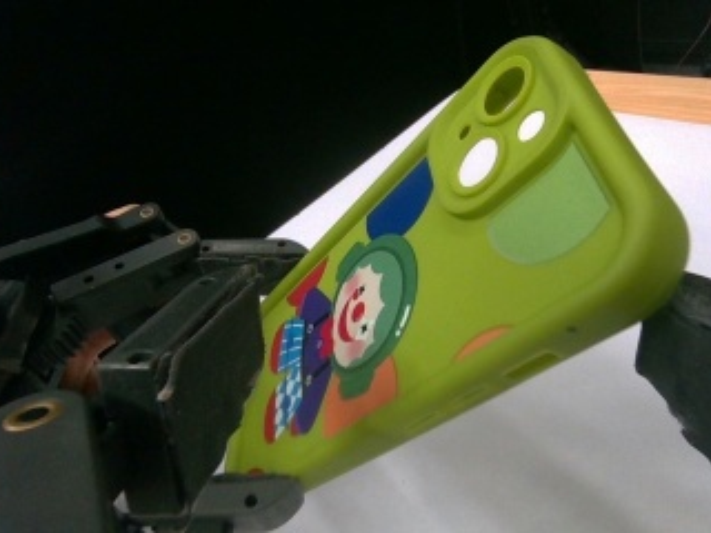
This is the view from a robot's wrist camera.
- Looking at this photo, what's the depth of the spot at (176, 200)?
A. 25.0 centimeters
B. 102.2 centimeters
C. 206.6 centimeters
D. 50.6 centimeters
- B
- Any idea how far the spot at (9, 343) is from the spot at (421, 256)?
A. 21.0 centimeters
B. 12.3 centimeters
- B
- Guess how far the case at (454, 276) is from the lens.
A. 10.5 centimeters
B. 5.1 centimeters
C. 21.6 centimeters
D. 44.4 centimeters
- A
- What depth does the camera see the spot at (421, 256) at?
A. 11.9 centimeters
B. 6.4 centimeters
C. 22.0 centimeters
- A
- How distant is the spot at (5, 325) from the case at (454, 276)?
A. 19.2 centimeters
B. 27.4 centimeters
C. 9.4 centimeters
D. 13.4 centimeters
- D
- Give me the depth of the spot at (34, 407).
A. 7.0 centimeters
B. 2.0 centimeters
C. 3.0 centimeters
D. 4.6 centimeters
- A
